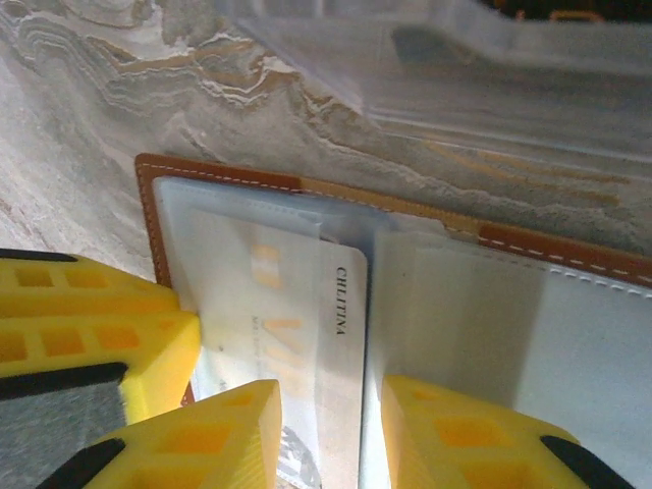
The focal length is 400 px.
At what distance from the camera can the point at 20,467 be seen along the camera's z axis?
7.7cm

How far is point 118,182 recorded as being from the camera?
0.139 metres

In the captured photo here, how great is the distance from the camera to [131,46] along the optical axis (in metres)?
0.110

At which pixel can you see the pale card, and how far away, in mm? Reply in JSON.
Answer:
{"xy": [341, 306], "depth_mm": 91}

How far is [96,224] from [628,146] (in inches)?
6.70

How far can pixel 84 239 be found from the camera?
6.63 inches

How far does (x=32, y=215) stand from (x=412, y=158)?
0.190 meters

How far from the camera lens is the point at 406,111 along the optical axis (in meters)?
0.077

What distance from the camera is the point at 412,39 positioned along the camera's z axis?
7.3cm

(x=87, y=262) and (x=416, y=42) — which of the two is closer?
(x=416, y=42)

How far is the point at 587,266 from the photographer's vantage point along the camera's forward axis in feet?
0.226

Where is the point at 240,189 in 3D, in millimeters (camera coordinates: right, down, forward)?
(-22, -14, 101)

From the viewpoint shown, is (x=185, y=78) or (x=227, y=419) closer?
(x=227, y=419)

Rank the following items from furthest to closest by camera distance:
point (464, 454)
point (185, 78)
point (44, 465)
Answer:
point (185, 78), point (44, 465), point (464, 454)

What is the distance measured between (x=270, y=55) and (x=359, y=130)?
2.7 centimetres

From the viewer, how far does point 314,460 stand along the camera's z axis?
4.60 inches

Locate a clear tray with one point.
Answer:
(489,82)

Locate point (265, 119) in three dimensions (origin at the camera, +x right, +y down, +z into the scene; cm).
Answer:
(-1.5, -3.0, 9.6)
